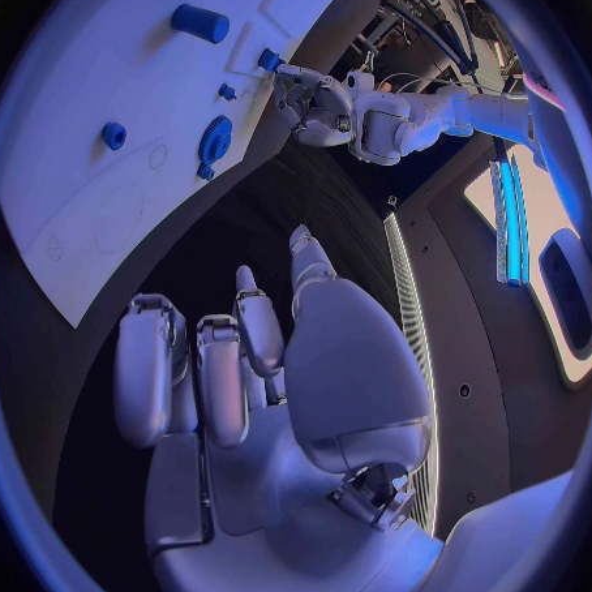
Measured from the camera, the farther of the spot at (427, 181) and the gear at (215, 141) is the spot at (427, 181).
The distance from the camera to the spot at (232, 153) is 285 mm.
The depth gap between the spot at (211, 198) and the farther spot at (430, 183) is 1901 mm.
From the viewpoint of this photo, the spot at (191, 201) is 270 mm away.
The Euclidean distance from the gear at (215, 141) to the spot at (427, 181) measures 3563 mm.
